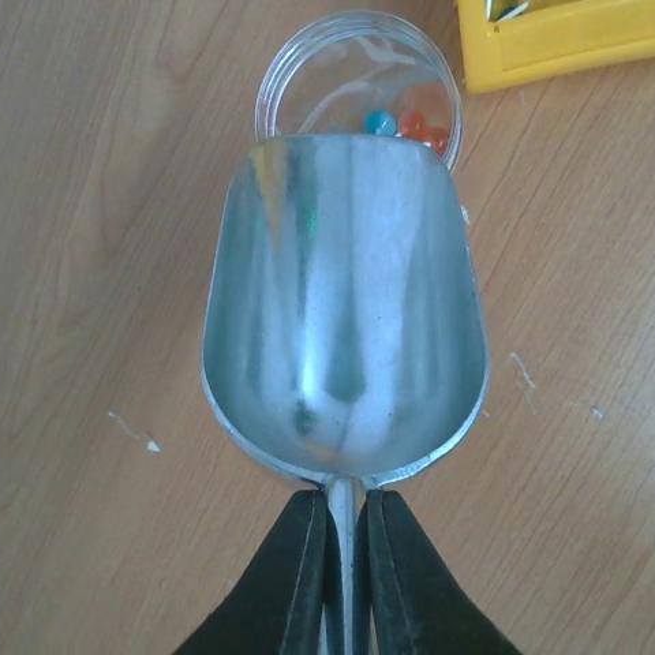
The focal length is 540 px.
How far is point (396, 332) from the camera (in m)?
0.12
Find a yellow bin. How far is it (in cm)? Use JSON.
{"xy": [560, 37], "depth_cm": 22.3}
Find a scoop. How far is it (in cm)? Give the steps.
Position in the image: (347, 351)
Edges: (208, 394), (483, 394)
Size in pixels = 483 - 208 = 275 px
Real size ~ 5.3 cm
Depth = focal length * real size / size in pixels = 540 * 5.3 / 275 = 10.4 cm
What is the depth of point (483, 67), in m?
0.23
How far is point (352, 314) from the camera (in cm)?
11.7
